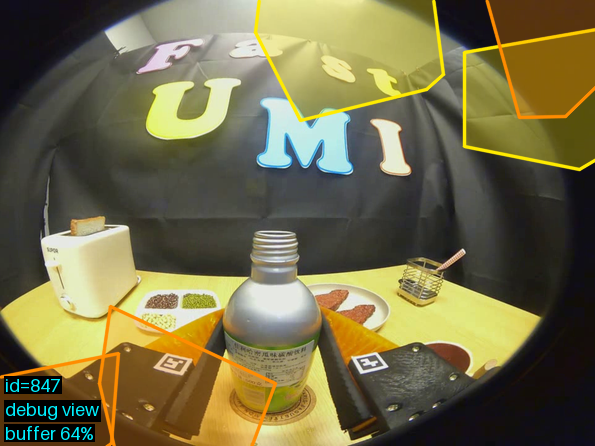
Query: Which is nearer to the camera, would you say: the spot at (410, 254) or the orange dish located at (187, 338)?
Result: It looks like the orange dish located at (187, 338) is nearer.
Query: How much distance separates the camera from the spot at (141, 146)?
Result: Looks like 42.0 cm.
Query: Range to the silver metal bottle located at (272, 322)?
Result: Roughly 9.2 cm from the viewpoint.
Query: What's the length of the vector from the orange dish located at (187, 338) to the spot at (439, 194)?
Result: I'd say 102.9 cm.
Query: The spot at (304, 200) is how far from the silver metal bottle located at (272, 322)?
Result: Around 51.9 cm, point to point.
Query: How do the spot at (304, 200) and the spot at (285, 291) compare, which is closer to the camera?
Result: I'd say the spot at (285, 291).
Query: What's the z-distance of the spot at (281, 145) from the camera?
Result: The camera is 56.2 cm from the spot at (281, 145).
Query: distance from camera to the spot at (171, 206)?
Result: Looks like 47.2 cm.
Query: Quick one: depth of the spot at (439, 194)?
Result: About 77.3 cm.
